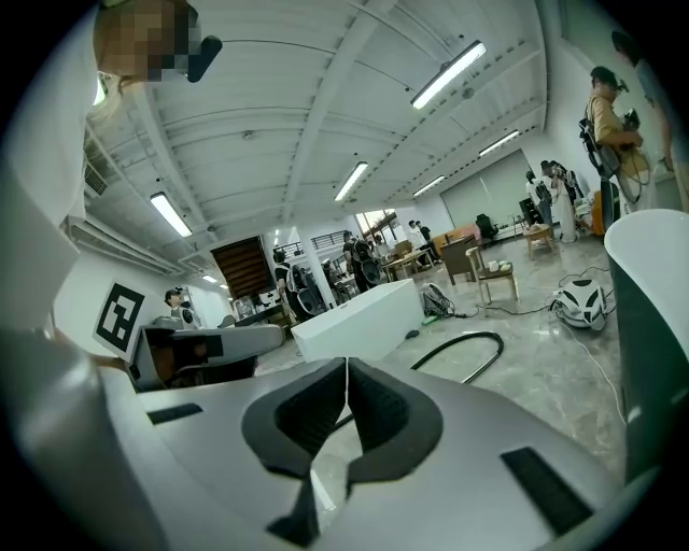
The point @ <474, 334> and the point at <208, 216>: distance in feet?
13.7

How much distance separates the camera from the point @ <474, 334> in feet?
3.8

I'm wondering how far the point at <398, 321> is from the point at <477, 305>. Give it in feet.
3.4

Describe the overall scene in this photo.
A wide-angle view, with dark gripper fingertips up close, looks into a large indoor space with a pale beamed ceiling. Several people are standing around, some wearing backpacks. There is also some furniture and a large white block-shaped object.

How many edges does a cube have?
Twelve edges

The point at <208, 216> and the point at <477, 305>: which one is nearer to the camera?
point at <477, 305>

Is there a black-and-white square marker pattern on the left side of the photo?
Yes, there is.

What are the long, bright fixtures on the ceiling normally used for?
They are normally used to light up a room.

